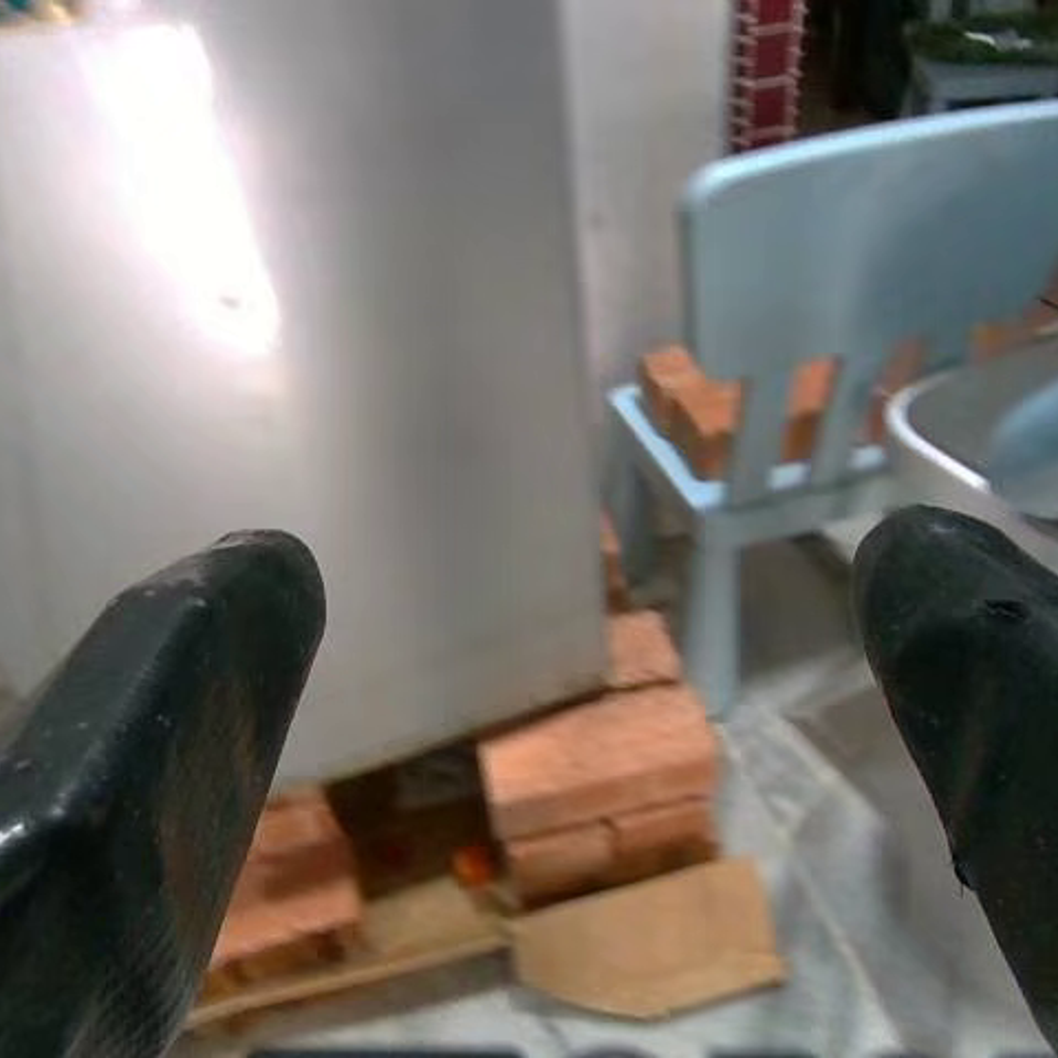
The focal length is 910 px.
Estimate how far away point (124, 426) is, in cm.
53.1
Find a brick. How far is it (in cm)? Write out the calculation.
Pixel: (629, 750)
Endpoints: (483, 784), (713, 732)
Span in the image = sqrt((713 - 483)^2 + (784 - 732)^2) = 236 px
Physical span: about 21.1 cm
Depth = focal length * physical span / span in the image = 910 * 21.1 / 236 = 81.4 cm
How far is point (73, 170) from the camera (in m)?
0.446
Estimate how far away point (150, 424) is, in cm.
53.5
